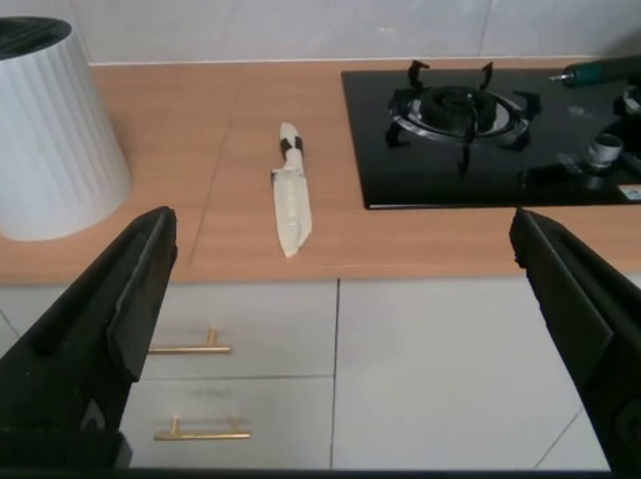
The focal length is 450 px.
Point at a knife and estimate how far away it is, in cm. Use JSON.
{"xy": [289, 206], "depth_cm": 50.4}
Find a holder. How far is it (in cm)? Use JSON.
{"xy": [15, 131], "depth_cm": 39.9}
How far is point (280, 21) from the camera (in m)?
0.84
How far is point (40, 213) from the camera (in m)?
0.45
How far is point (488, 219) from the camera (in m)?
0.50
